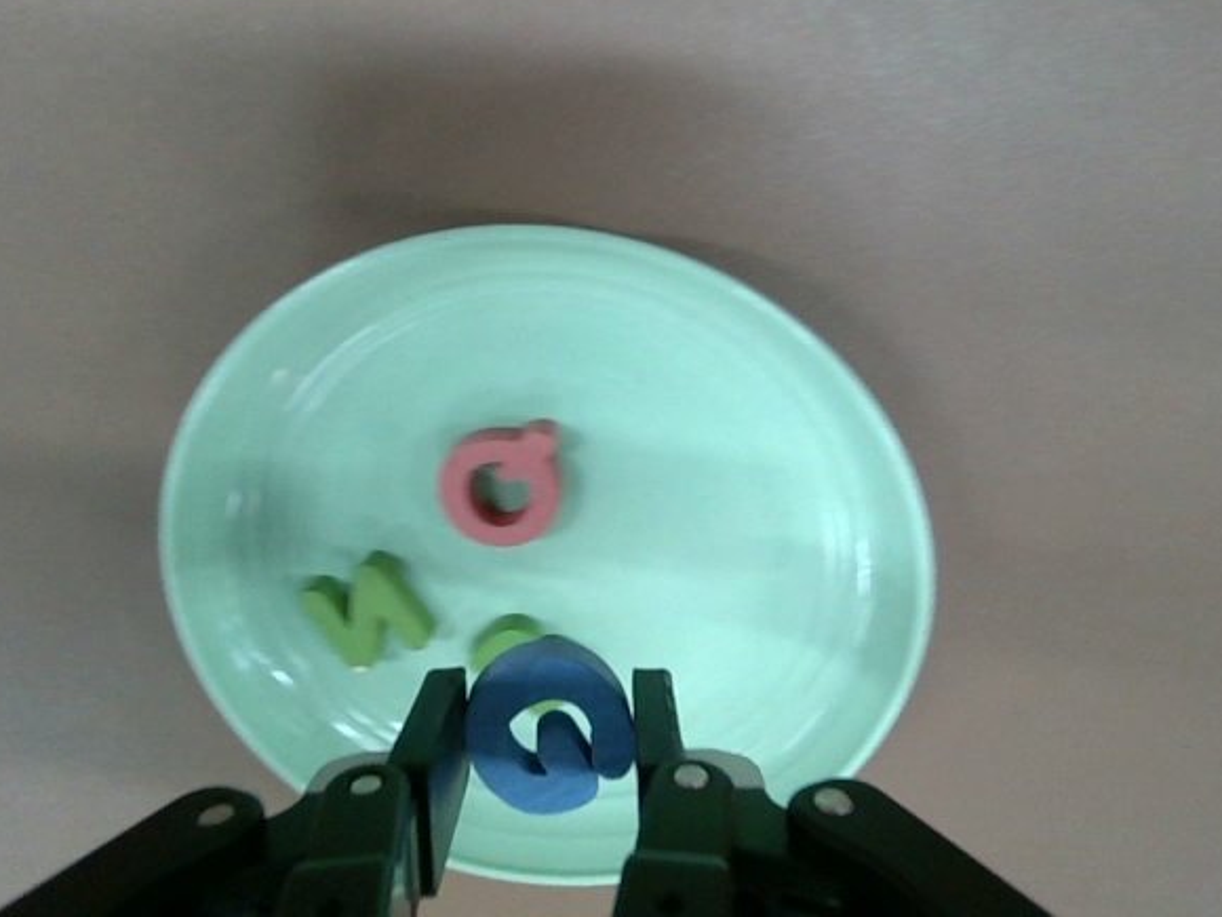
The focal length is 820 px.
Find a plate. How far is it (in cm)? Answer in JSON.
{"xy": [738, 547], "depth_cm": 22.3}
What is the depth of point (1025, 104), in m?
0.18
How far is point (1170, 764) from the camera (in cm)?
24.4
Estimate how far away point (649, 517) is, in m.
0.22
